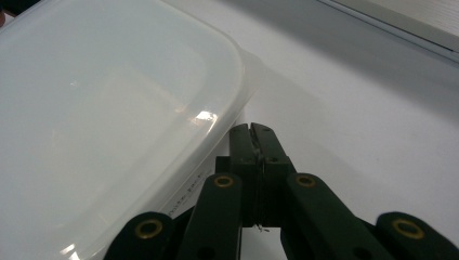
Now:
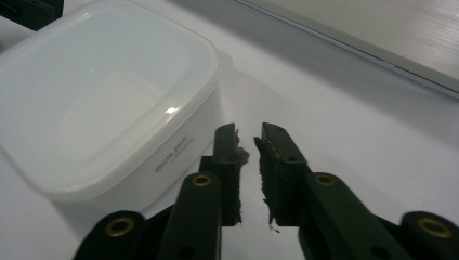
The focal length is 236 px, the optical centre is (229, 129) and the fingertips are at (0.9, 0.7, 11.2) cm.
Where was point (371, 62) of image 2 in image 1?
[438, 54]
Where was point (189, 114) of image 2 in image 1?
[217, 141]
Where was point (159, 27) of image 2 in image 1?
[167, 16]
